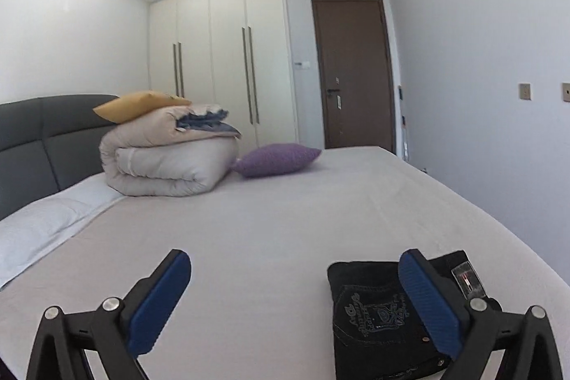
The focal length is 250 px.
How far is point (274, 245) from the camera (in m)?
0.610
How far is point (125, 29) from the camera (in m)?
1.867
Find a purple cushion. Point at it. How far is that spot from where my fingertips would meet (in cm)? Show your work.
Where the fingertips would meet: at (292, 241), depth: about 13.1 cm
Purple cushion: at (273, 159), depth: about 118.4 cm
Forward = object depth - fingertip depth = 118.4 - 13.1 = 105.3 cm
Right of the fingertips: about -8.7 cm
Down from the fingertips: about -10.9 cm
Distance = sqrt(forward^2 + right^2 + down^2) = sqrt(105.3^2 + (-8.7)^2 + (-10.9)^2) = 106.2 cm
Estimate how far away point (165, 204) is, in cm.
96.5
